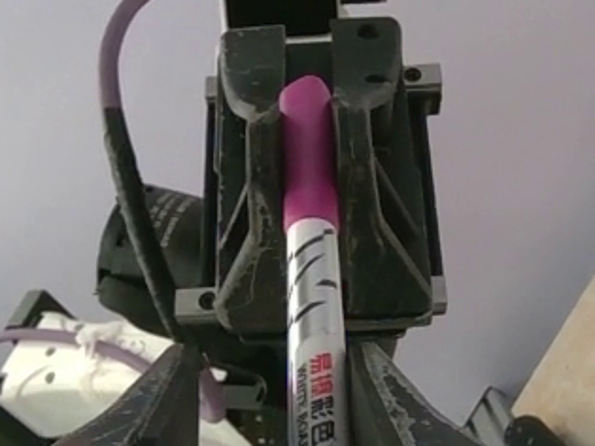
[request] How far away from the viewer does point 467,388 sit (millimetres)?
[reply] 855 mm
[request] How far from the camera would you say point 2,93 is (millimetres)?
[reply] 774 mm
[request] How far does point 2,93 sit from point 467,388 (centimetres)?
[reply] 55.1 cm
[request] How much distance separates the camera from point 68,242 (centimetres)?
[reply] 80.4 cm
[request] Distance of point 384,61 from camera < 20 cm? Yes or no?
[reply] No
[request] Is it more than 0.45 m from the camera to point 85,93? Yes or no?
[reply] Yes
